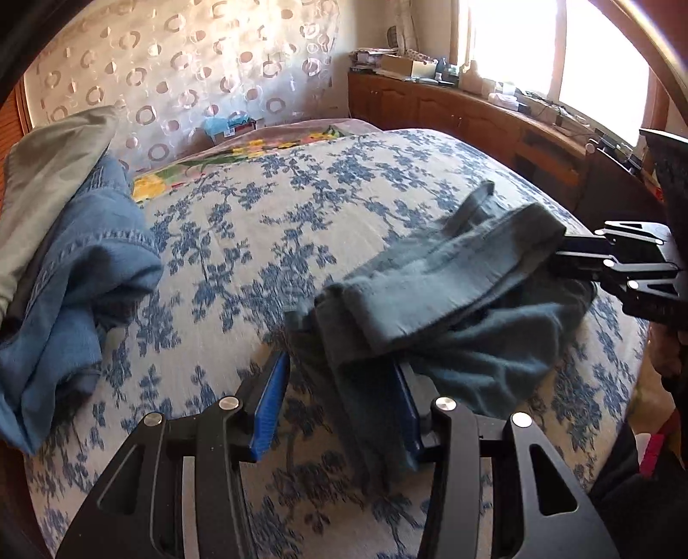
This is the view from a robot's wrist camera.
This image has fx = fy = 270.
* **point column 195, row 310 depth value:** 15.9 cm
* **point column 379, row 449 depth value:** 10.3 cm
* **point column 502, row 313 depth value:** 12.3 cm
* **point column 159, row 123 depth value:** 121.1 cm
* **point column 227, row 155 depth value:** 93.5 cm
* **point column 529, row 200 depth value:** 25.0 cm
